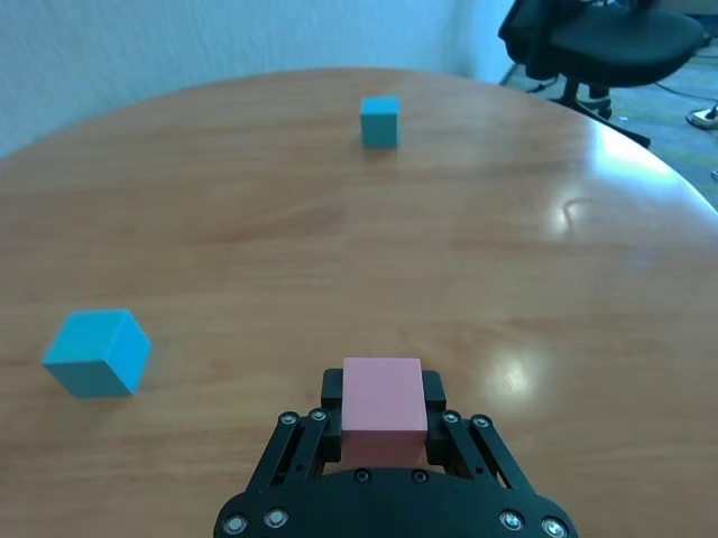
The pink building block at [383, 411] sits 14.7 centimetres from the camera.
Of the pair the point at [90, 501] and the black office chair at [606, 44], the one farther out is the black office chair at [606, 44].
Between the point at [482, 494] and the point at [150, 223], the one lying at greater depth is the point at [150, 223].
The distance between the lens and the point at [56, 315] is 25.6 centimetres.
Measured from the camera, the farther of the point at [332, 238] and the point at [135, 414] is the point at [332, 238].
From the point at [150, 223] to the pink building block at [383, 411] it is 24.4 centimetres.
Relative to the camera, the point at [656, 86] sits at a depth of 208.1 centimetres.
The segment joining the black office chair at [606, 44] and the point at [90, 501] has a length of 163.7 centimetres.
